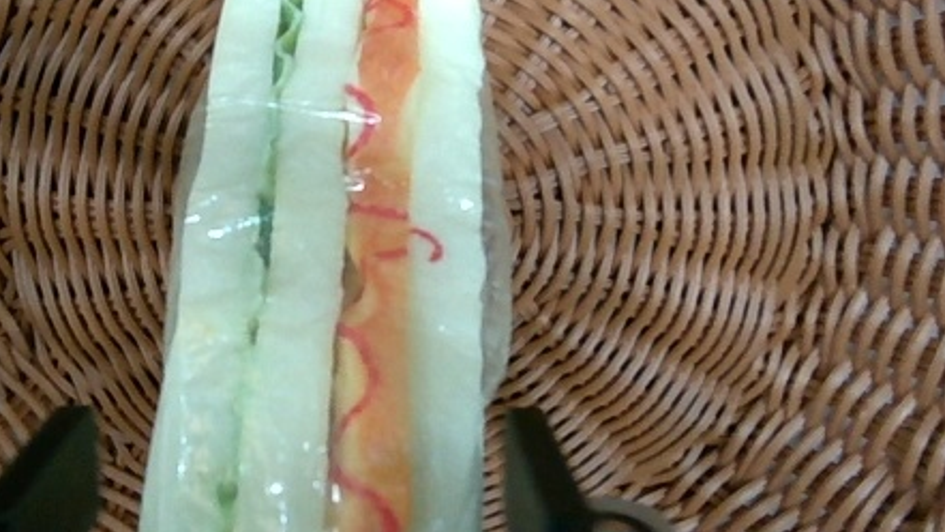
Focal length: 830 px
lateral correction for the rough woven wicker basket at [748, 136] = Right.
the rough woven wicker basket depth estimate = 8 inches.
alignment offset from the gripper axis to the sandwich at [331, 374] = 0 inches to the right, 1 inch up.
Up or down in image to aim the gripper at the rough woven wicker basket = Up.
